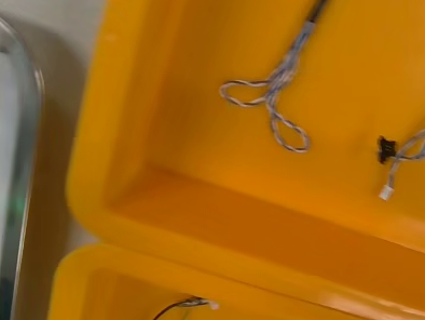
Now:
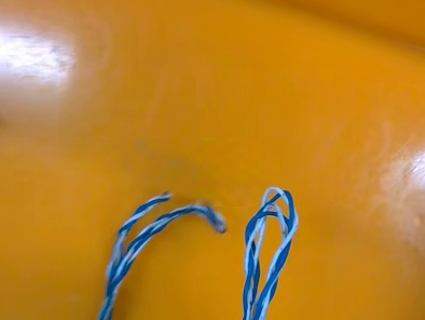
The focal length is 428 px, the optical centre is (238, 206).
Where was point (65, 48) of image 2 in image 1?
out of view
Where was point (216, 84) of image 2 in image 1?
out of view
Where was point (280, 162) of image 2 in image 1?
out of view
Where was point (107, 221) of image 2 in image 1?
out of view
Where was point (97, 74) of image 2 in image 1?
out of view
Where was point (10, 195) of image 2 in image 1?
out of view
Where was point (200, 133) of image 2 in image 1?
out of view
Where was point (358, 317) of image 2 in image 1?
out of view
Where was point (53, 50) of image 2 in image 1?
out of view
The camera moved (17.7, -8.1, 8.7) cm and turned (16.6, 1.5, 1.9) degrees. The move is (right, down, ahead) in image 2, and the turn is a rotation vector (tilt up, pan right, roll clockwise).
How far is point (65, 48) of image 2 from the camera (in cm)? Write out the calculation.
Same point in image 1: out of view, so can't triangulate
Depth by eye ≈ 14.1 cm
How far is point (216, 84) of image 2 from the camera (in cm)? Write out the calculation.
Same point in image 1: out of view, so can't triangulate
Depth by eye ≈ 14.4 cm
